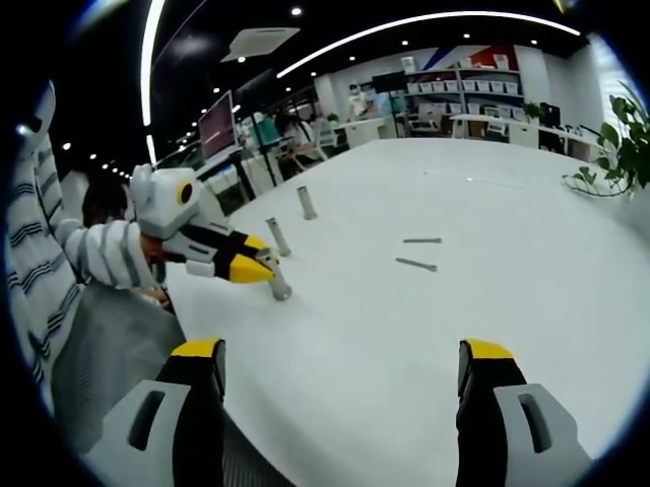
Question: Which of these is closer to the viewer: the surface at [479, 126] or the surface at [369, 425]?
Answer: The surface at [369, 425].

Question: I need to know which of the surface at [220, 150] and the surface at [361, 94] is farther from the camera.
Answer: The surface at [361, 94].

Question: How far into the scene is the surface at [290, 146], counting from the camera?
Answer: 2.18 m.

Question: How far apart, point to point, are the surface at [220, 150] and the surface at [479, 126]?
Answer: 4.86 m.

